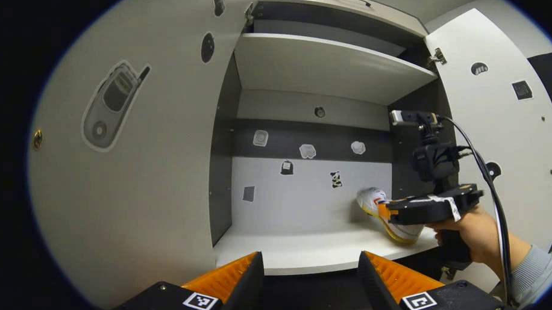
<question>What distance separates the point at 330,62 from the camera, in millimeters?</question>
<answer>Roughly 376 millimeters.</answer>
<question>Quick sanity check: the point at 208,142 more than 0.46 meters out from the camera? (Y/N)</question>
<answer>N</answer>
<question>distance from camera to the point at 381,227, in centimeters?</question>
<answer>About 40.5 centimeters.</answer>
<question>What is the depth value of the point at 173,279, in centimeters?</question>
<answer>It's 10.9 centimeters away.</answer>
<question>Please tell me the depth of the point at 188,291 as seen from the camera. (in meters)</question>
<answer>Roughly 0.070 meters from the viewpoint.</answer>
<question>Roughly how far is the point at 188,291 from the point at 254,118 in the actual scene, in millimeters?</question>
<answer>That's roughly 491 millimeters.</answer>
